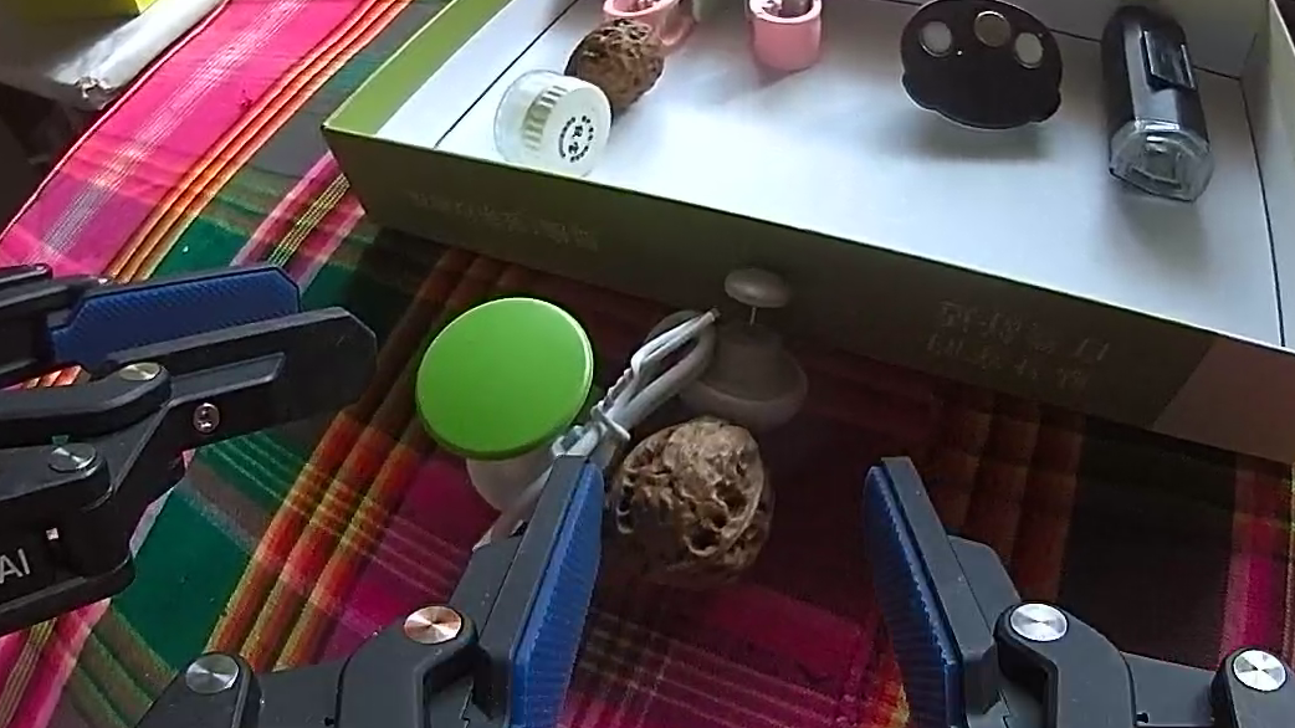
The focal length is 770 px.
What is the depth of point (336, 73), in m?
0.26
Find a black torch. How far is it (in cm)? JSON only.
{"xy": [1156, 106], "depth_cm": 17.2}
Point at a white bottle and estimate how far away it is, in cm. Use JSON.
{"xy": [553, 124], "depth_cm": 18.2}
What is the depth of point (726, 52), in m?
0.23
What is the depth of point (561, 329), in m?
0.14
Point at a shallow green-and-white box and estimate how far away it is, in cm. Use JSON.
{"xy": [994, 342], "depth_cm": 13.7}
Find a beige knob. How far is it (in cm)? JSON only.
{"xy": [752, 379], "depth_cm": 14.0}
